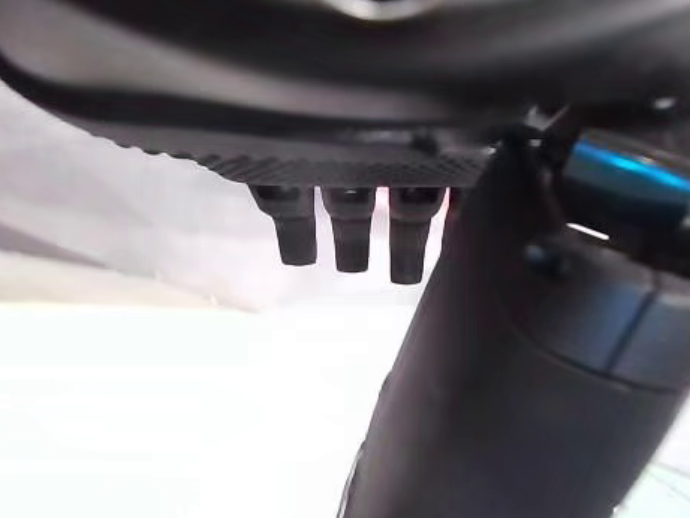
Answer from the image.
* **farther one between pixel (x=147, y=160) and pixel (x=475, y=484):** Pixel (x=147, y=160)
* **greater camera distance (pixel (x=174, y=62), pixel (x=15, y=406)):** Pixel (x=15, y=406)
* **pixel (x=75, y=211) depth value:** 68.6 cm
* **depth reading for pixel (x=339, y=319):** 62.2 cm
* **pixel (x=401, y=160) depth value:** 7.3 cm
